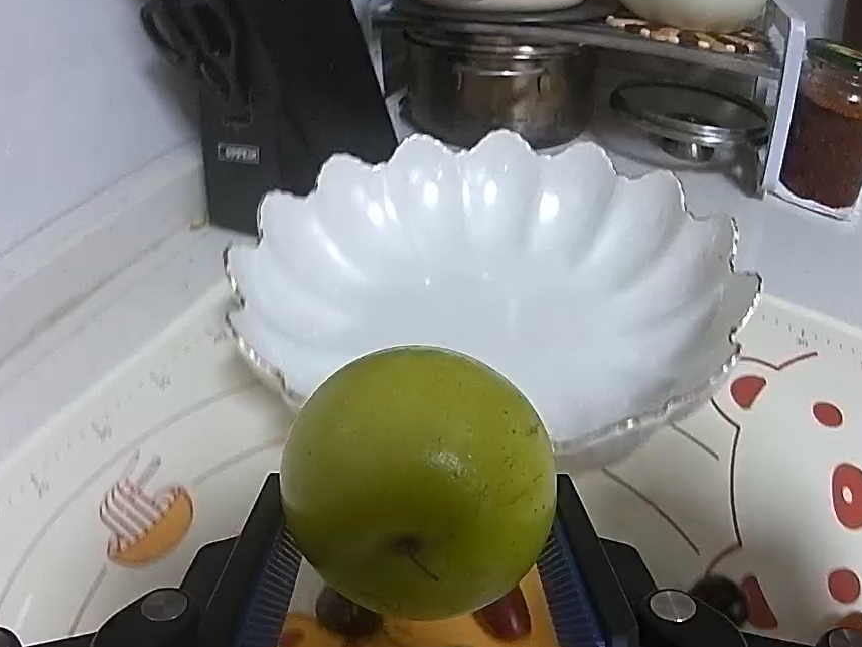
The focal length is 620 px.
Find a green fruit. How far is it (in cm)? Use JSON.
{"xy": [415, 476], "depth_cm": 8.9}
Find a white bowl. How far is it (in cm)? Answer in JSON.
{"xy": [577, 276], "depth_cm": 39.9}
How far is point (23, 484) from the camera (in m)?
0.29
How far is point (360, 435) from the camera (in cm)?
9.2
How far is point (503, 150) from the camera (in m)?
0.43
